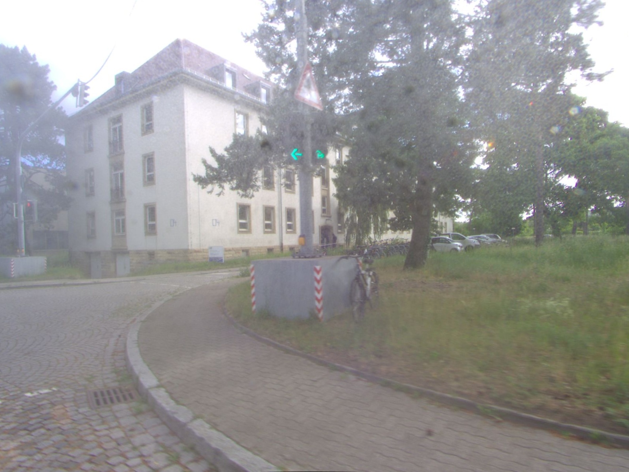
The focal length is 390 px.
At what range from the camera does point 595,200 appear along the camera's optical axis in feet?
125

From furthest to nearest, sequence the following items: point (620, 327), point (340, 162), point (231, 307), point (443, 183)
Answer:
point (340, 162), point (443, 183), point (231, 307), point (620, 327)

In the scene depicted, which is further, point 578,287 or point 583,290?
point 578,287

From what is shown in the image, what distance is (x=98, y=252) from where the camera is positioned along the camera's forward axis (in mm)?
32564

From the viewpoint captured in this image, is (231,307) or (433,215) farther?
(433,215)

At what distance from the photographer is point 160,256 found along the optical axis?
27046 millimetres

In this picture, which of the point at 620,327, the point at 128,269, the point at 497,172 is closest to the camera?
the point at 620,327

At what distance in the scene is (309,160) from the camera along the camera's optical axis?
22.0ft

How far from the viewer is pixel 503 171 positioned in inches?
1932

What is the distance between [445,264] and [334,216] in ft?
94.1

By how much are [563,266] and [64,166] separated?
42.4 m

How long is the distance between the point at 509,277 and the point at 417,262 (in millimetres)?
3628

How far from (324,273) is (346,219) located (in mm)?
35038

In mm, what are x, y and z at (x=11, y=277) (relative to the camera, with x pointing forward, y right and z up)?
(17132, -13604, -1770)

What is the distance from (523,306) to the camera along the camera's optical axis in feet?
19.5

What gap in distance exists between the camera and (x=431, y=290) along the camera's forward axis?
8.91 m

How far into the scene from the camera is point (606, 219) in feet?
122

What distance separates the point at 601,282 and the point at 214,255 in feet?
64.0

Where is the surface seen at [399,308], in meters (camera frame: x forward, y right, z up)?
(6.24, 1.37, -1.13)

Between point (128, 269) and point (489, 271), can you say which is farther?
point (128, 269)

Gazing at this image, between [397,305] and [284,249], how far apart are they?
27.6 metres

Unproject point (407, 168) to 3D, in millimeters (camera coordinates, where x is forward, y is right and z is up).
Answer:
(23515, 5655, 3914)

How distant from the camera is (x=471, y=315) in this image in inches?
230
